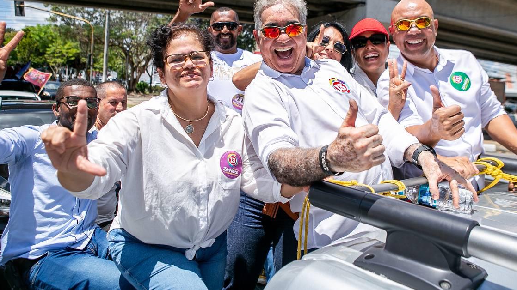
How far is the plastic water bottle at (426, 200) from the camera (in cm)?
182.4
